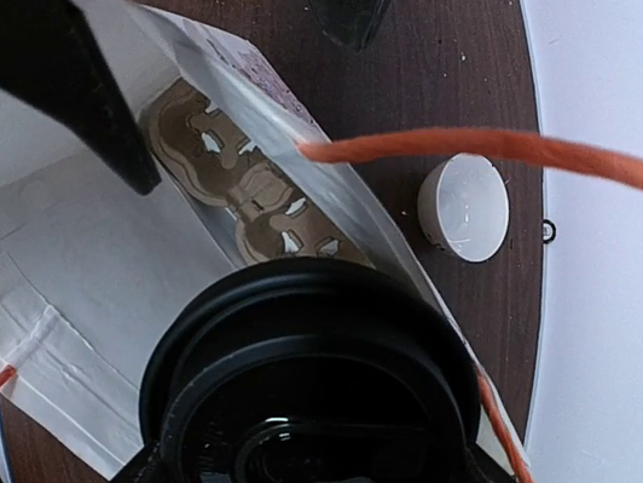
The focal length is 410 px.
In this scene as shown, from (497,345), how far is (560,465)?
0.27 m

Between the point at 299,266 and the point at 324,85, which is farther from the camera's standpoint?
the point at 324,85

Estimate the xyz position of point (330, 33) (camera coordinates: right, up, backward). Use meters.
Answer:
(0.003, 0.062, -0.112)

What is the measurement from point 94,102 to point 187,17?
360 millimetres

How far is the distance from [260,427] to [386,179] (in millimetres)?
388

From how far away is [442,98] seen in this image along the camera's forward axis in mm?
485

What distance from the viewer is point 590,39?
1.675 ft

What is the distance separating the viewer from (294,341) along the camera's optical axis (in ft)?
0.24

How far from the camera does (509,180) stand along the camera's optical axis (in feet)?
1.77

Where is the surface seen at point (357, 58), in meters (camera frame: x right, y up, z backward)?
(0.041, 0.204, -0.428)

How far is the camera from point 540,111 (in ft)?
2.00

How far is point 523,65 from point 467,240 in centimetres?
35.6

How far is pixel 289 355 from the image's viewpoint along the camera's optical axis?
7.4cm

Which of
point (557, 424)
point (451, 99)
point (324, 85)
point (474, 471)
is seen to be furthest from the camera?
point (557, 424)

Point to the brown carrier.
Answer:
[244,188]

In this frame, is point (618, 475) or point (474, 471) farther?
point (618, 475)

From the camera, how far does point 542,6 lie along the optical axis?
1.917ft

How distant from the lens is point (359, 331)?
78 millimetres
